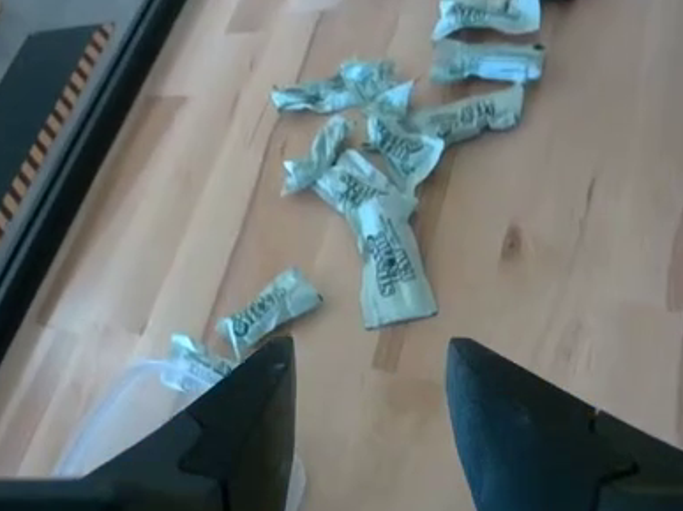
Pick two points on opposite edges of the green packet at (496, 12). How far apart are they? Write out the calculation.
Actual size ≈ 5.0 cm
Opposite edges: (440, 16), (539, 10)
Apparent size = √((539 − 440)² + (16 − 10)²) = 99 px
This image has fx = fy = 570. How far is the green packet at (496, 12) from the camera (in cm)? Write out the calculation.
Depth = focal length × actual size ÷ apparent size = 570 × 5.0 ÷ 99 = 28.8 cm
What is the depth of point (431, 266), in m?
0.259
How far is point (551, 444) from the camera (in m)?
0.068
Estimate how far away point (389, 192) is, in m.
0.278
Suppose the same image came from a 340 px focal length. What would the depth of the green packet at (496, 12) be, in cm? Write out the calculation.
Depth = focal length × actual size ÷ apparent size = 340 × 5.0 ÷ 99 = 17.2 cm
